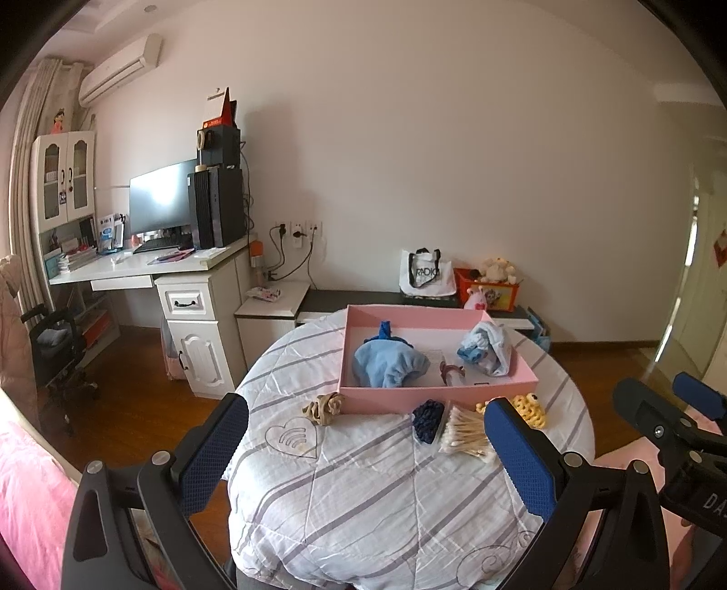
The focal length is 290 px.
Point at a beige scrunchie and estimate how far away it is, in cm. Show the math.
Pixel: (323, 407)
Edge pixels: (310, 421), (340, 394)
Span in the image = √((340 − 310)² + (421 − 394)²) = 40 px
Real span ≈ 6.7 cm
Depth = focal length × real span ÷ span in the image = 290 × 6.7 ÷ 40 = 48.6 cm
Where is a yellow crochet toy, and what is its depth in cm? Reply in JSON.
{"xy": [529, 405], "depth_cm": 46.0}
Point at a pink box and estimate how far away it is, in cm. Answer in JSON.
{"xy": [408, 400], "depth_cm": 47.6}
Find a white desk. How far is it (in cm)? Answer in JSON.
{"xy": [151, 268], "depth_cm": 139.5}
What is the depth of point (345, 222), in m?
1.925
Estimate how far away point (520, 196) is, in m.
1.823
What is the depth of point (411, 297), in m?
1.921
